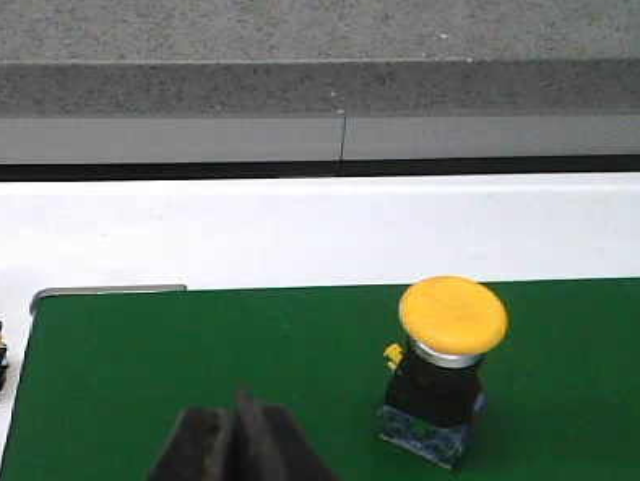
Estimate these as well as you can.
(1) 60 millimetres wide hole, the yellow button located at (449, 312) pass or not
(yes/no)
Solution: Yes
